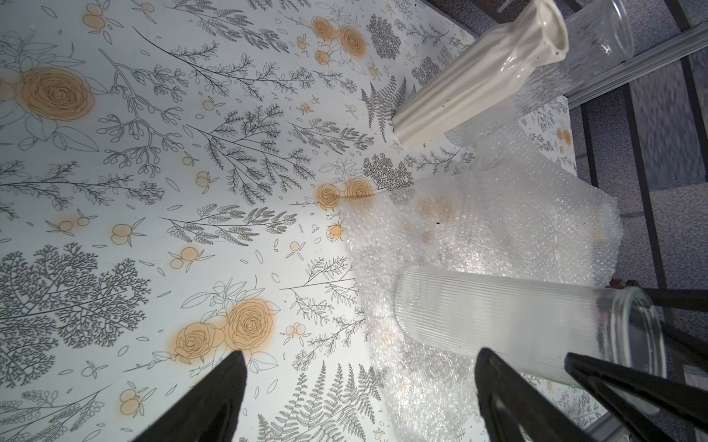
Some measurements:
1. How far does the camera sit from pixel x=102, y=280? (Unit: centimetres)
18.2
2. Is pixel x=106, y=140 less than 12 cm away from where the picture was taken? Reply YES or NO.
NO
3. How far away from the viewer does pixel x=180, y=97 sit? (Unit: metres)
0.222
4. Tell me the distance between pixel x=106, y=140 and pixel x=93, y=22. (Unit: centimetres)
9.2
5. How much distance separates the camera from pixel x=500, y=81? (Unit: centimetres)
22.6
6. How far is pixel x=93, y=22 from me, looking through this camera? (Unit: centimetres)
19.9
